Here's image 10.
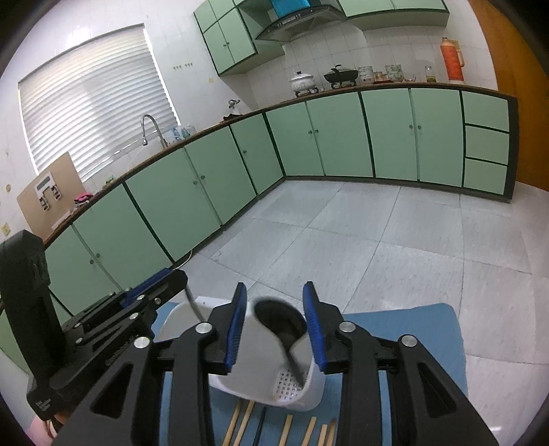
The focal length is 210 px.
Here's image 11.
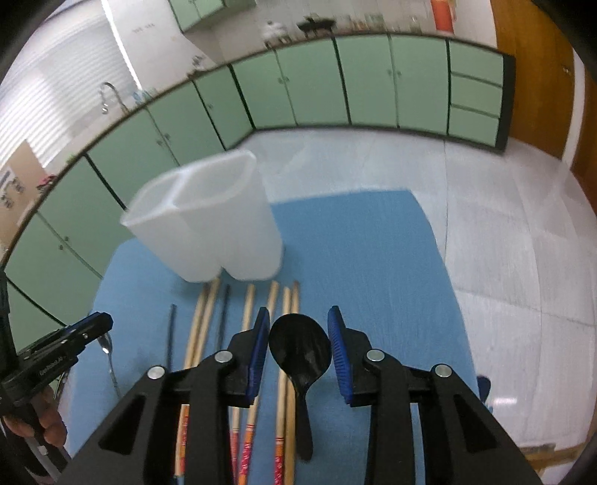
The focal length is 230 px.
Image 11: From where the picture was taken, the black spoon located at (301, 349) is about 0.1 metres away.
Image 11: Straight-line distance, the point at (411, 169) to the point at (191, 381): 1.3 metres.
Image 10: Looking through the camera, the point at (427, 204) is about 1.1 metres away.
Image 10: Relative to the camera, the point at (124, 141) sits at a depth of 1.3 metres.
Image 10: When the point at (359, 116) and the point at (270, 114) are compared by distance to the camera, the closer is the point at (359, 116).
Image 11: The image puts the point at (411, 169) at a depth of 1.1 metres.
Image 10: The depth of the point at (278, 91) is 2.0 metres.
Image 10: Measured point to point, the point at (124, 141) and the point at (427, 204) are 2.4 metres apart.
